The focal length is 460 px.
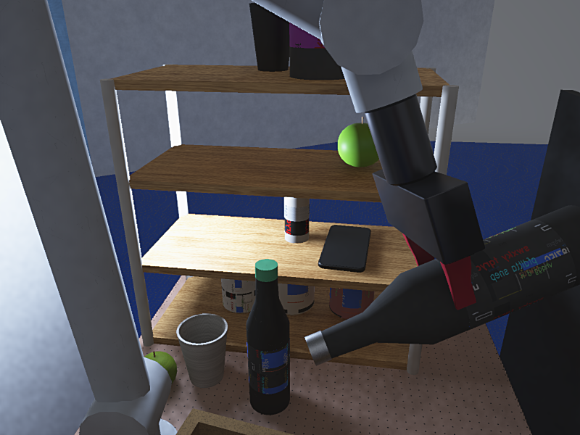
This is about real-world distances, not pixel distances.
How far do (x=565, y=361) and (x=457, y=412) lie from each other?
0.760 feet

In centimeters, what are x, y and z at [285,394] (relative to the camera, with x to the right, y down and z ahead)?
(-0.7, 25.5, 65.8)

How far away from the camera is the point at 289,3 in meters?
0.36

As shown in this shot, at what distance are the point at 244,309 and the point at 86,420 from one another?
0.39 metres

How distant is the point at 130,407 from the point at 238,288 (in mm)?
354

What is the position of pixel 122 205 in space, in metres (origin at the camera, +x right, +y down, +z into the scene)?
(-0.252, -0.018, 0.690)

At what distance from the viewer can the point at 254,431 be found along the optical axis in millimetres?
429

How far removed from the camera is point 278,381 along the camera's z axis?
0.64 meters

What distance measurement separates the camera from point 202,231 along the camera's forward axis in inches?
33.59

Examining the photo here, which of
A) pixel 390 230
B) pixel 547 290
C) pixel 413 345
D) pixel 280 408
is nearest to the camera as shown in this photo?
pixel 547 290

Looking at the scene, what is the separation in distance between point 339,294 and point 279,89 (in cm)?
39.5

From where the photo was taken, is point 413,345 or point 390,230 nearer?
point 413,345

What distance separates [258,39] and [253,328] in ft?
1.39

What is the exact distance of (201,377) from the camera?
695 millimetres

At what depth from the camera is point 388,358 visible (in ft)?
2.45

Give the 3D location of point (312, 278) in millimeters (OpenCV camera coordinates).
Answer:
(34, 94, 700)

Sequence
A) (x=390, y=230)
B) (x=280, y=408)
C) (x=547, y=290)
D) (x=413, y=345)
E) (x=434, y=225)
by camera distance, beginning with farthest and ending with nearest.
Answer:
(x=390, y=230)
(x=413, y=345)
(x=280, y=408)
(x=547, y=290)
(x=434, y=225)

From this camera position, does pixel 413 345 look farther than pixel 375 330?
Yes

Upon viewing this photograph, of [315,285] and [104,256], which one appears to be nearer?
[104,256]

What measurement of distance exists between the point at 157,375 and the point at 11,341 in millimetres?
542

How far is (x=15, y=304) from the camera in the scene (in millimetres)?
923

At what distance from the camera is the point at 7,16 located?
1.138ft

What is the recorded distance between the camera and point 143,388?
0.52 metres
